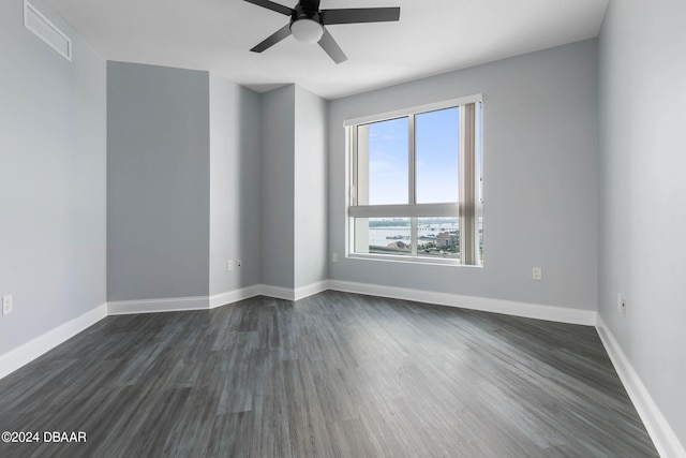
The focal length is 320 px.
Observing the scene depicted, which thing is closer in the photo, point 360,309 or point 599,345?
point 599,345

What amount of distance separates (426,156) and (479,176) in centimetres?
70

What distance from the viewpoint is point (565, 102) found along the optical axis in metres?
2.90

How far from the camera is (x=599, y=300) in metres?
2.72

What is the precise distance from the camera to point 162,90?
10.8 feet

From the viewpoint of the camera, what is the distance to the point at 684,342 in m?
1.13

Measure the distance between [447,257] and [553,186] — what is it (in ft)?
4.19

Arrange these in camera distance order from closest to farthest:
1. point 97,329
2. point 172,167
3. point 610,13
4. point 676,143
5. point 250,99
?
point 676,143 → point 610,13 → point 97,329 → point 172,167 → point 250,99

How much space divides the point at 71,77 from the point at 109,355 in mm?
2275

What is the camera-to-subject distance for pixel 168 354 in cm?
225

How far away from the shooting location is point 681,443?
3.78 ft

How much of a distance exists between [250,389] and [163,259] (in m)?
2.14

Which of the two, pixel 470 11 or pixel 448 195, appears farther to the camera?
pixel 448 195

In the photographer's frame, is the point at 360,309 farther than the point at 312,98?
No

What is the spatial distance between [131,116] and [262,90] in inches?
59.4

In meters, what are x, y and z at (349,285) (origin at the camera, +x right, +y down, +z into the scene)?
(0.09, 0.75, 4.17)

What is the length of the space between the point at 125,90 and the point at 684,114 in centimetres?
412

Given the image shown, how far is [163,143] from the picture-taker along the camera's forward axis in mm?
3293

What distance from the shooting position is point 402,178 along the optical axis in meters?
3.99

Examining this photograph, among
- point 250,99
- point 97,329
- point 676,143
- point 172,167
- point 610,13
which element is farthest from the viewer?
point 250,99

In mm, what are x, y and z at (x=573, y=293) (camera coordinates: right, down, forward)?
(2104, 586, 2883)

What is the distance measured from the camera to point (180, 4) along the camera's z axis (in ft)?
7.77

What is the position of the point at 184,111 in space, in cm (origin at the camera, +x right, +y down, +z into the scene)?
(-168, -125, 337)
